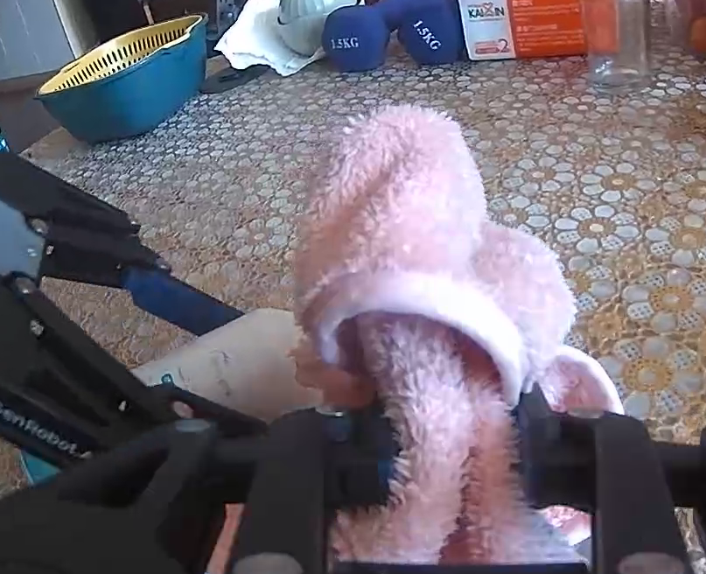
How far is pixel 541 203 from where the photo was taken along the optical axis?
0.346 metres

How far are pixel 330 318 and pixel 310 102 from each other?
47.2cm

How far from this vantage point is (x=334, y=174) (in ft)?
0.429

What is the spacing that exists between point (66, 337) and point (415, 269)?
0.111 m

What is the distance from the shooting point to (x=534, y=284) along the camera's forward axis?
111mm

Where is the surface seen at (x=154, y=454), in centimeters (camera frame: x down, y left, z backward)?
(2.4, 2.9, -8.8)

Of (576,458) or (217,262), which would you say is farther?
(217,262)

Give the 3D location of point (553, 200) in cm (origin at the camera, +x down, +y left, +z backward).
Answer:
(-4.7, -11.0, -34.5)

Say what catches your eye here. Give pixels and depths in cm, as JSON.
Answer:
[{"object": "pink fluffy towel", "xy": [415, 247], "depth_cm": 10.8}, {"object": "teal basket", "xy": [127, 80], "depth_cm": 55.9}]

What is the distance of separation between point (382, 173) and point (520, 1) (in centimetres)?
42.6

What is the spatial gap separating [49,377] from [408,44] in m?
0.467

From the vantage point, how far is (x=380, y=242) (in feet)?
0.357

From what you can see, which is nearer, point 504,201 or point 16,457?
point 16,457

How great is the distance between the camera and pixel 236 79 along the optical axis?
66.8 cm

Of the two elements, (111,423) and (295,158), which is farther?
(295,158)

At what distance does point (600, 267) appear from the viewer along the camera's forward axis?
29.1 cm

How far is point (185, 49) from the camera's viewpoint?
0.598 m

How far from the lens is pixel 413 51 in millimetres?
545
